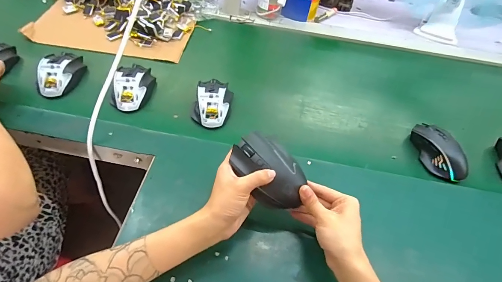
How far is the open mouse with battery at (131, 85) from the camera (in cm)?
56.9
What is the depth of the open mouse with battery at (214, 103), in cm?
56.0
